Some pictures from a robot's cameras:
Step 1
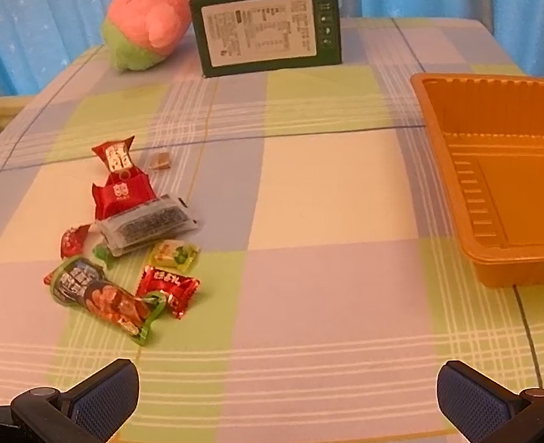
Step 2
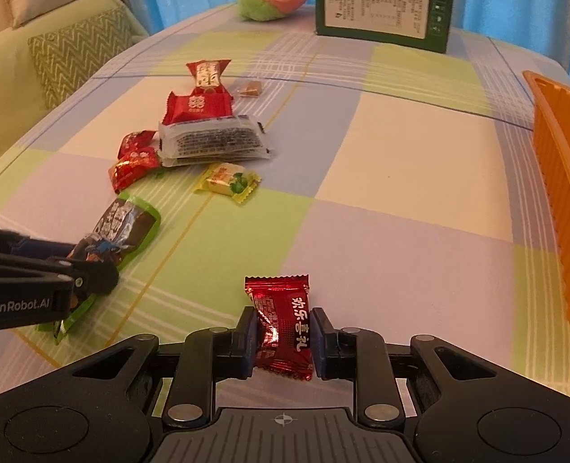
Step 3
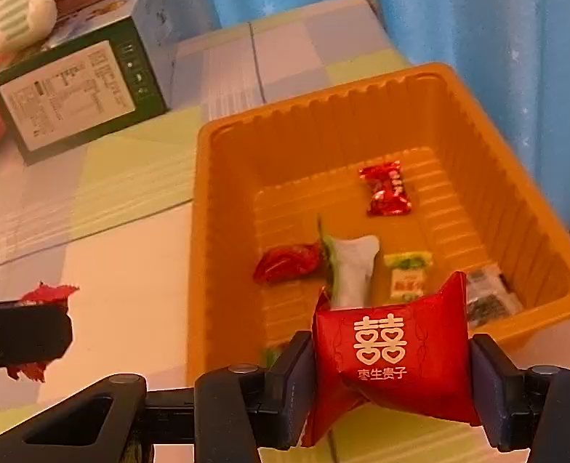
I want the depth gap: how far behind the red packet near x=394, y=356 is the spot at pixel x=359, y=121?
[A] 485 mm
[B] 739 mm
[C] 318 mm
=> C
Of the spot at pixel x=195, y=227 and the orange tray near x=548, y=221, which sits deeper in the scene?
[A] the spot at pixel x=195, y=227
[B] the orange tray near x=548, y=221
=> A
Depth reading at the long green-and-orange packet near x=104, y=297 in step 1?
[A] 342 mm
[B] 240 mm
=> A
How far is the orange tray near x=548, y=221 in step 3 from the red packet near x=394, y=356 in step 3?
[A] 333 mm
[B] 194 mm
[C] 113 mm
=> B
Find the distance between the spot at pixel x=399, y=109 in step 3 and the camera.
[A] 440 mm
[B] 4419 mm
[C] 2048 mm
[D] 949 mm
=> A
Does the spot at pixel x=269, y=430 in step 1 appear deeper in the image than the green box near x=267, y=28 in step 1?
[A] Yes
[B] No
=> B
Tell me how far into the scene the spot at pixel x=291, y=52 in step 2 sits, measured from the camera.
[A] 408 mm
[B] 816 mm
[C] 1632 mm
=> A
